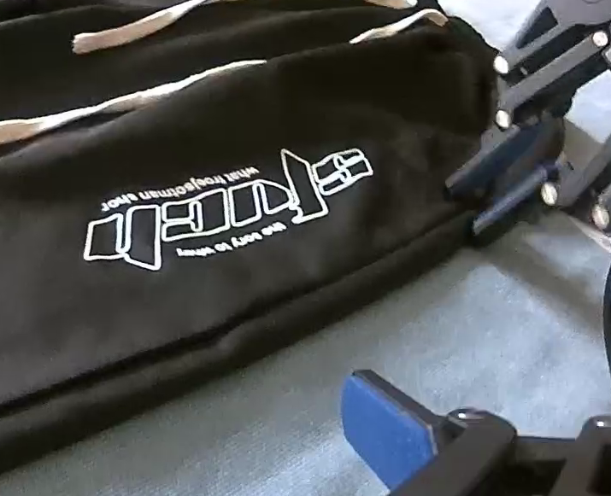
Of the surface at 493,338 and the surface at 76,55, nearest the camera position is the surface at 493,338.
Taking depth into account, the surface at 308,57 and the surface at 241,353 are 19.4 centimeters apart.
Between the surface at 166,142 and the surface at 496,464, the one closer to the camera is the surface at 496,464.
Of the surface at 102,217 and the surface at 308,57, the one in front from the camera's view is the surface at 102,217.
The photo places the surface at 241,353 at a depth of 21.4 centimeters.
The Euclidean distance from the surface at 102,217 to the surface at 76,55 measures 13.2 centimeters.
